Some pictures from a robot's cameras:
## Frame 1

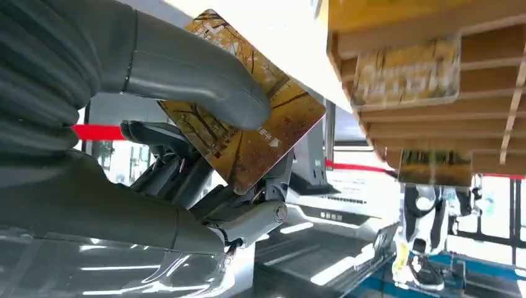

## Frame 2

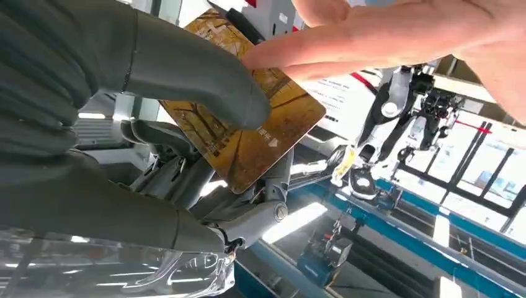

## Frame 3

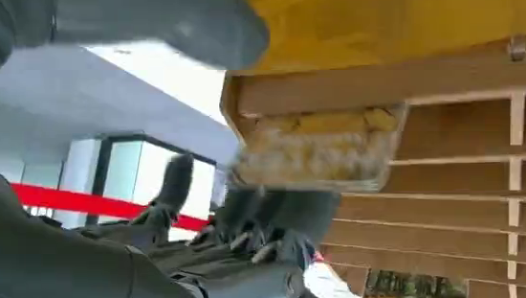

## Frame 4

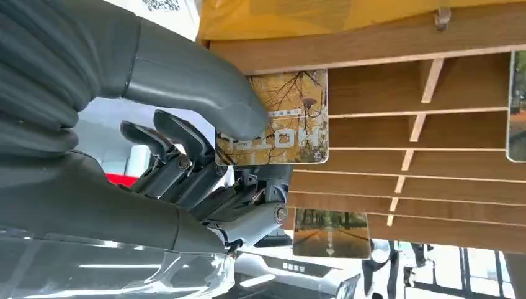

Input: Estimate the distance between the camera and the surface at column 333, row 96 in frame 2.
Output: roughly 741 cm
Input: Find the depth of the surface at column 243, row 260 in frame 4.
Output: roughly 814 cm
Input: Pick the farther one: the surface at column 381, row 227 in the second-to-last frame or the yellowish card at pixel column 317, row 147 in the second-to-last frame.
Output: the surface at column 381, row 227 in the second-to-last frame
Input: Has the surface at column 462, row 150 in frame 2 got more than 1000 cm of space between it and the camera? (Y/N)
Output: N
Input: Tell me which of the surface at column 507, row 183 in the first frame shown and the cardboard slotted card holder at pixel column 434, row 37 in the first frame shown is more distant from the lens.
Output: the surface at column 507, row 183 in the first frame shown
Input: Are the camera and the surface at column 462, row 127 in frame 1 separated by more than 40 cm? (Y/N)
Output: N
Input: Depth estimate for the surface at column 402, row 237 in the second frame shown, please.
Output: roughly 383 cm
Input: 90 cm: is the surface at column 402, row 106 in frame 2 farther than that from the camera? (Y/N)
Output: Y
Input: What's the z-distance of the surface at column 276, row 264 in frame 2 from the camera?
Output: roughly 236 cm
